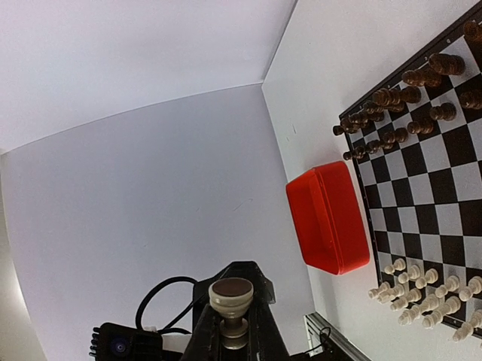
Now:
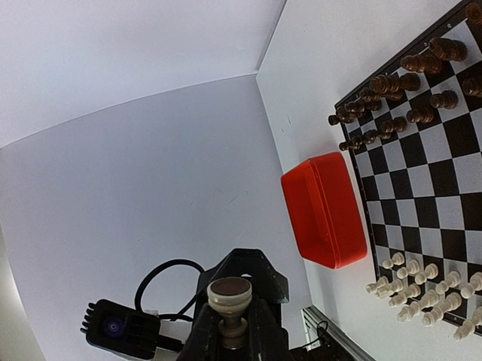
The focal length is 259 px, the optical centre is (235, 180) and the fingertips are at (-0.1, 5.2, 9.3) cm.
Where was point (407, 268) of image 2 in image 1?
[408, 273]
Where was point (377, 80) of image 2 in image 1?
[379, 94]
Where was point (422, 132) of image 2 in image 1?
[422, 142]
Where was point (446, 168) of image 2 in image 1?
[445, 177]
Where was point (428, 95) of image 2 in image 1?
[428, 107]
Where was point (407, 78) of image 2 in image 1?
[408, 91]
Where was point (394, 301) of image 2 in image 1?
[395, 305]
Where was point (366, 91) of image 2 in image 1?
[369, 103]
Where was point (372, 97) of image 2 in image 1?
[375, 109]
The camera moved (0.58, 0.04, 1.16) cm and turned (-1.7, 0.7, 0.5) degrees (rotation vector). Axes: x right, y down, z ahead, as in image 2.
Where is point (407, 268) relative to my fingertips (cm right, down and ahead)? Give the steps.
Same point in image 1: (408, 273)
Lens distortion: too large to triangulate
Depth ≈ 23.8 cm
Right of the camera ≈ 19.5 cm
Down from the camera ≈ 9.9 cm
Offset = (right, down, depth) − fingertips = (19.5, 9.9, 23.8) − (-0.1, 5.2, 9.3) = (19.6, 4.7, 14.5) cm
Between the fingers? no
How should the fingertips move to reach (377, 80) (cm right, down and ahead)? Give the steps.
Same point in image 1: (379, 94)
Lens distortion: too large to triangulate
Depth ≈ 18.0 cm
Right of the camera ≈ 11.7 cm
Down from the camera ≈ -8.2 cm
Offset = (right, down, depth) − fingertips = (11.7, -8.2, 18.0) − (-0.1, 5.2, 9.3) = (11.8, -13.4, 8.7) cm
Between the fingers? no
